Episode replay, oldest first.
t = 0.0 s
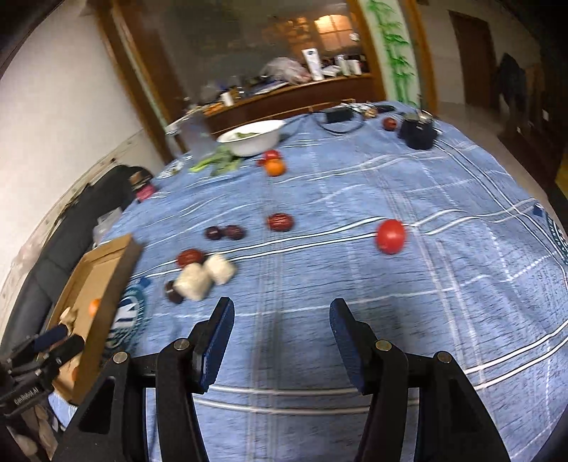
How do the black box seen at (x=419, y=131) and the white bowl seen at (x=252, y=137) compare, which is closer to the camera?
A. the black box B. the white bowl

A. the black box

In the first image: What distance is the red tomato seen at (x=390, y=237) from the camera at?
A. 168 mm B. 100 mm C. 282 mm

A. 168 mm

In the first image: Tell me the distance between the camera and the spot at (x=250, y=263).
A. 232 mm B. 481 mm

A. 232 mm

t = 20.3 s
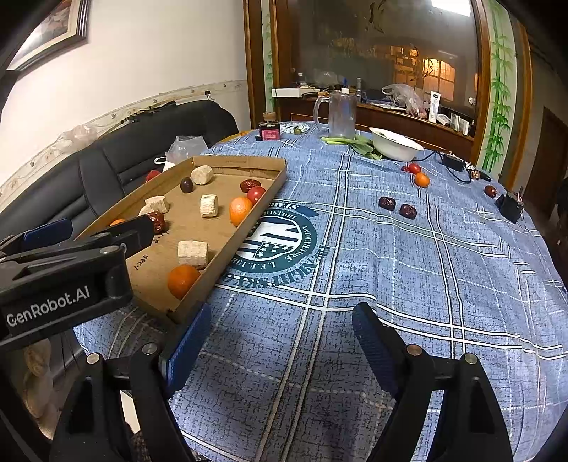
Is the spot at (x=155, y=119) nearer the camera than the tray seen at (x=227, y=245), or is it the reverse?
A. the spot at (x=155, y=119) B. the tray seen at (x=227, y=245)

B. the tray seen at (x=227, y=245)

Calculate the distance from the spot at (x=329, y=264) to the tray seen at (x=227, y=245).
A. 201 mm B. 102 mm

B. 102 mm

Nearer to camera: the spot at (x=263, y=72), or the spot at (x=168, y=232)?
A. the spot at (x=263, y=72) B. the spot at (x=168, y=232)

B. the spot at (x=168, y=232)

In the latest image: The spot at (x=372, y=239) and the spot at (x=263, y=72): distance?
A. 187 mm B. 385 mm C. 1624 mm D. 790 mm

C. 1624 mm

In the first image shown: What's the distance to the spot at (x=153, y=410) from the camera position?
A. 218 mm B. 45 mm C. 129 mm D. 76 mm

C. 129 mm

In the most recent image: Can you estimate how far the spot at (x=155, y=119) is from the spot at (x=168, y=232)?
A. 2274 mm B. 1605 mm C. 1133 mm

C. 1133 mm

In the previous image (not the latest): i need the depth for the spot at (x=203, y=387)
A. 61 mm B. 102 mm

A. 61 mm

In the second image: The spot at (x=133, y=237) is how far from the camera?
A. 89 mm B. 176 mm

A. 89 mm

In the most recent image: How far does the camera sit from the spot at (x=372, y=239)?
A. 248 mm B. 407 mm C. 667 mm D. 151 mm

A. 248 mm

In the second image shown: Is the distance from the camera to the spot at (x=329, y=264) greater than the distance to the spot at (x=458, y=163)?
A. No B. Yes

A. No

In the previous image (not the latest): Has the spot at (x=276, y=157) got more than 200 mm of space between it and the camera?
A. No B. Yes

B. Yes

